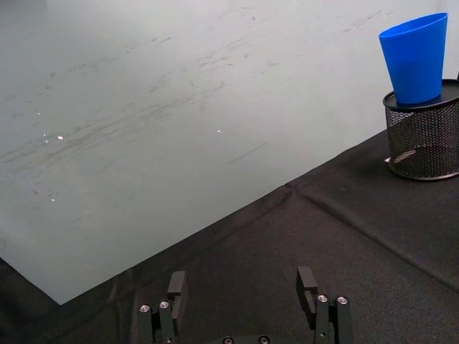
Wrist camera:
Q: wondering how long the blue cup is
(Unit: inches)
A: 3.6
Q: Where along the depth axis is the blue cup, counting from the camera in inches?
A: 11.2
